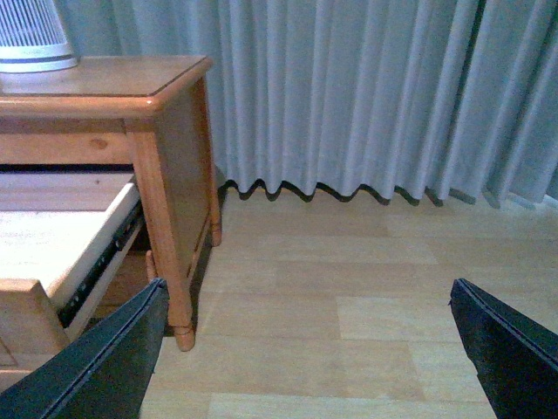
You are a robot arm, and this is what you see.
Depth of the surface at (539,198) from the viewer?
Somewhere near 1147 millimeters.
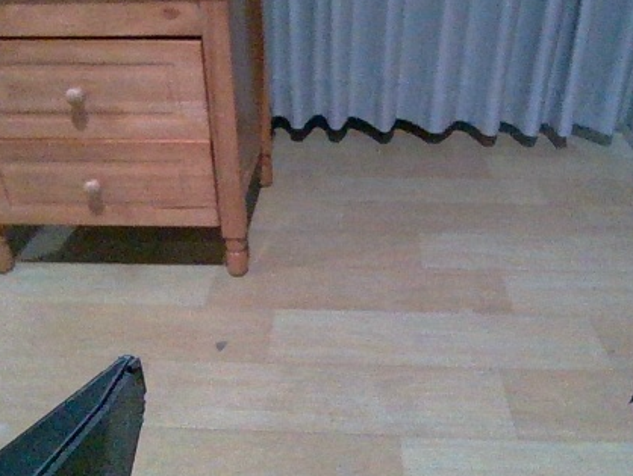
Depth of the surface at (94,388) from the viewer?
Somewhere near 90 millimeters.
